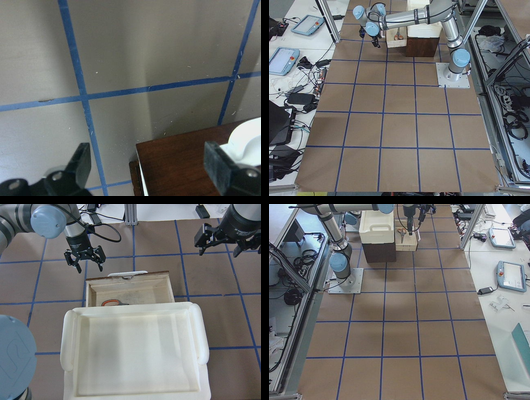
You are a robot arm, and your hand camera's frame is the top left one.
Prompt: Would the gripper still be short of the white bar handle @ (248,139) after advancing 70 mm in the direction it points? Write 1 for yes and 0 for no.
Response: 0

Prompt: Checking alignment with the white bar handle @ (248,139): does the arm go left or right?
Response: right

